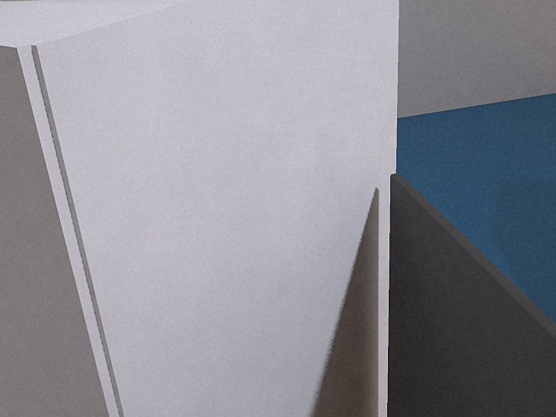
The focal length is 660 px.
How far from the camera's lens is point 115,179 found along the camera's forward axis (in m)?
0.317

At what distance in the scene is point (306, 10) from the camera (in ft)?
1.379

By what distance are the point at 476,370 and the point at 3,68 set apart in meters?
0.356

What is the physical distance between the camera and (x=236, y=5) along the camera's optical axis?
1.191 ft

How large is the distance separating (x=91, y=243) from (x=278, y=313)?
19.4 centimetres

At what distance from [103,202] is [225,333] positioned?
14.7cm

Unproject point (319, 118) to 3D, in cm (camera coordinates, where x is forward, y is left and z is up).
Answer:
(46.3, -2.9, 6.3)

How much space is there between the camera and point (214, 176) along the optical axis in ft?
1.245

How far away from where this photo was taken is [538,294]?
8.653ft

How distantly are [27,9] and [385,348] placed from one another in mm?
478

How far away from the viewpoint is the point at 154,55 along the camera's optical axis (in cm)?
32.0

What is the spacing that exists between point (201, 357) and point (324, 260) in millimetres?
147

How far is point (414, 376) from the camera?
580 millimetres

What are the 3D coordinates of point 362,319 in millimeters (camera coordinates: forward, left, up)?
(608, -78, -102)

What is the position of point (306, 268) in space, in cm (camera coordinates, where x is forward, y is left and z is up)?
(49.6, -2.1, -4.5)

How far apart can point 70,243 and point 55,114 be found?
0.062 metres

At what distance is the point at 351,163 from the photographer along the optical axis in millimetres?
520

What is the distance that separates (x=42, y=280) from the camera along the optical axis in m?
0.333
